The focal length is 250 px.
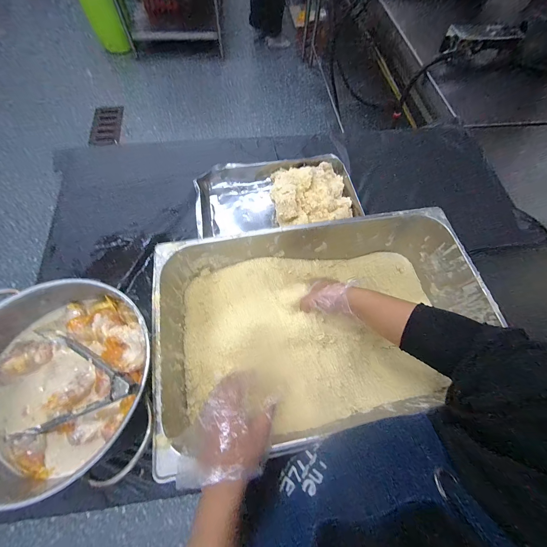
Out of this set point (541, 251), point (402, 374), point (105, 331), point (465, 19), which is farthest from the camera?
point (465, 19)

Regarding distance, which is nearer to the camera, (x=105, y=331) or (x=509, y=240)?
(x=105, y=331)

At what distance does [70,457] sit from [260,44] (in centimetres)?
289.3

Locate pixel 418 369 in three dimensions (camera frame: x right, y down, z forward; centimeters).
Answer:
(25.2, 16.8, 44.5)

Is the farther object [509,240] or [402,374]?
[509,240]

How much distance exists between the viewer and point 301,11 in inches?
78.05

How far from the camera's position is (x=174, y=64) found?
80.75 inches

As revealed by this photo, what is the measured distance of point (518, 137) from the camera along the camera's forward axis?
3.219ft

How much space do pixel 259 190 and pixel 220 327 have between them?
0.366 meters

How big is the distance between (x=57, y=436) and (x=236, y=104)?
2214 millimetres

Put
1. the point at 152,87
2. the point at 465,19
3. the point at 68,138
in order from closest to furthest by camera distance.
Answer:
the point at 465,19, the point at 68,138, the point at 152,87

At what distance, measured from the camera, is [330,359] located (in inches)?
17.03

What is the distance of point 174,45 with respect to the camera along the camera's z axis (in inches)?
82.03

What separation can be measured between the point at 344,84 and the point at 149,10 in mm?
1579

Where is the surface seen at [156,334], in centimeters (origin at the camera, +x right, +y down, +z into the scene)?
(-16.5, 8.6, 35.9)

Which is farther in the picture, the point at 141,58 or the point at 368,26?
the point at 141,58

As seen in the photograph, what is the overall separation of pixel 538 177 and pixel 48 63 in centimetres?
313.2

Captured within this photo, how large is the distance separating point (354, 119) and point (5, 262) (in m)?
2.333

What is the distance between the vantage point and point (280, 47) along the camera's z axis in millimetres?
2224

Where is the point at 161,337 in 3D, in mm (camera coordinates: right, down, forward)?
(-160, 91, 365)

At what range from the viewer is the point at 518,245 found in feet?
2.075

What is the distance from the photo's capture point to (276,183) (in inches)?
24.49

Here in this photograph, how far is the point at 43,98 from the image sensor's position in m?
1.802
